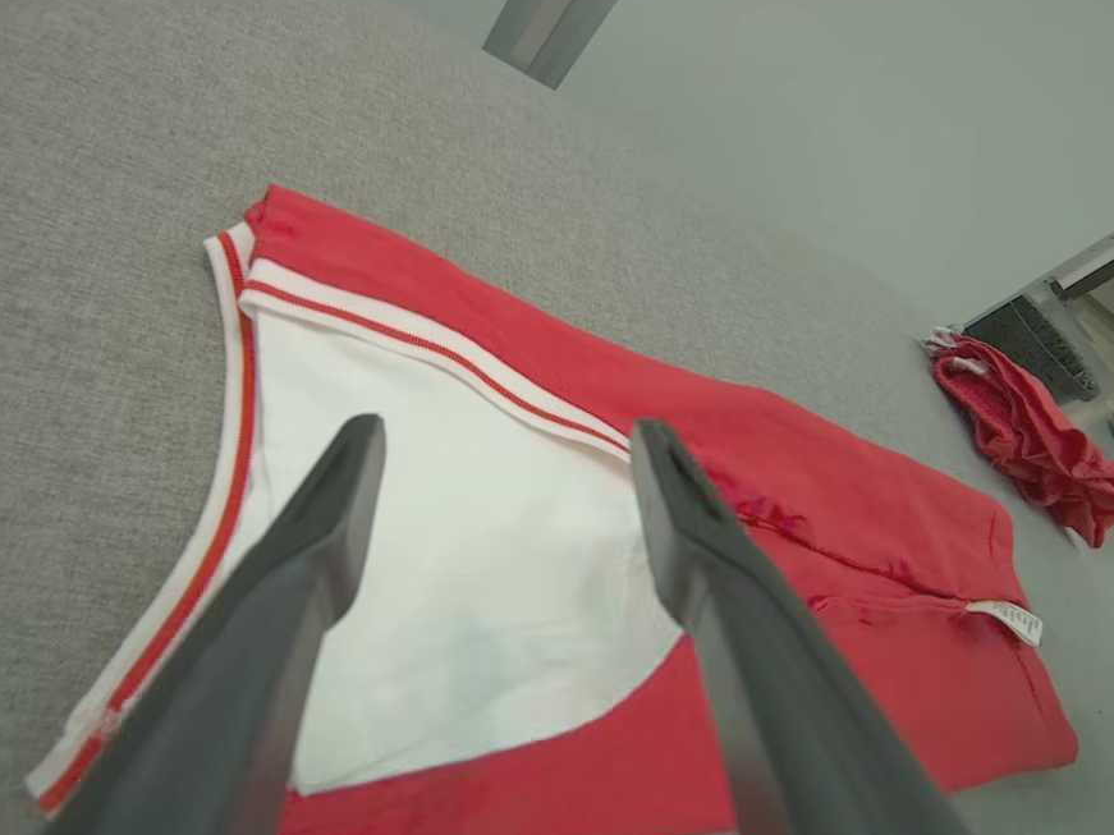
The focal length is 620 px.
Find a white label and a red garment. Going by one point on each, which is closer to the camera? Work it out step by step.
White label: at (1016, 616), depth ~ 29.3 cm
Red garment: at (1037, 450), depth ~ 41.8 cm
Comparison: 29.3 < 41.8
Closer: white label
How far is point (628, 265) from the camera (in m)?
0.31
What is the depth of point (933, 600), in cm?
28.3
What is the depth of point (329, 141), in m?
0.24
